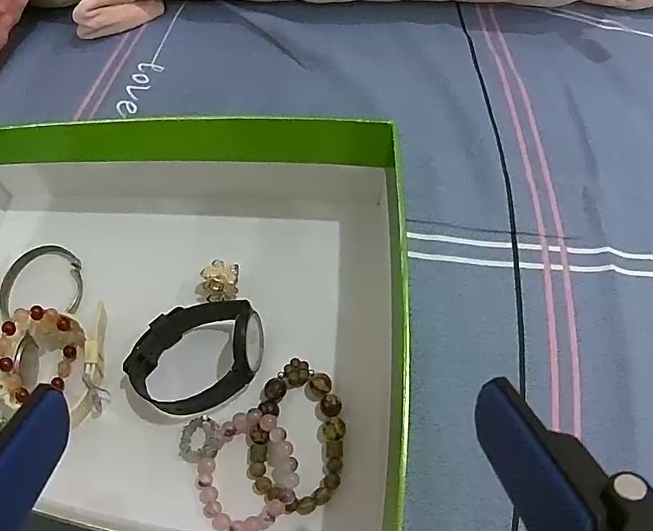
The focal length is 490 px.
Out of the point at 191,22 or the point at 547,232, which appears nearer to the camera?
the point at 547,232

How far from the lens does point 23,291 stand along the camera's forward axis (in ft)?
0.879

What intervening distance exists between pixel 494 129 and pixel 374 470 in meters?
0.252

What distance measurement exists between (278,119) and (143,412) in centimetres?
16.9

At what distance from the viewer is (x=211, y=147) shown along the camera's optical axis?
262 millimetres

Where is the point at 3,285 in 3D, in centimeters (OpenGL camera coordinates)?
(-20.5, -1.5, -26.5)

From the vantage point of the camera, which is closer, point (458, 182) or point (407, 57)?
point (458, 182)

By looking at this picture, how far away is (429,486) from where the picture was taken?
0.733 feet

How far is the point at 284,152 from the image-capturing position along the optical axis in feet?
0.862

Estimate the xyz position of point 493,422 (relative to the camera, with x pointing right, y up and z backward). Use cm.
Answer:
(3.6, -3.3, -9.6)

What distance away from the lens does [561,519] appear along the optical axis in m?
0.067

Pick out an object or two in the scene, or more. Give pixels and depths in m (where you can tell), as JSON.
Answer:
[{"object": "green box", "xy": [171, 140], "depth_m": 0.256}, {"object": "studded ring", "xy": [198, 438]}, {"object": "black watch", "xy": [249, 342], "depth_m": 0.239}]

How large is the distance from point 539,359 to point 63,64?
0.453 meters

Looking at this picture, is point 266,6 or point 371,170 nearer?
point 371,170

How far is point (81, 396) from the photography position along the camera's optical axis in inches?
9.31

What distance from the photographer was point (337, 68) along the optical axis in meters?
0.367

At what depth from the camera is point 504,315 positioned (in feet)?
0.884

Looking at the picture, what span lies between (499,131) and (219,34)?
25.2 cm
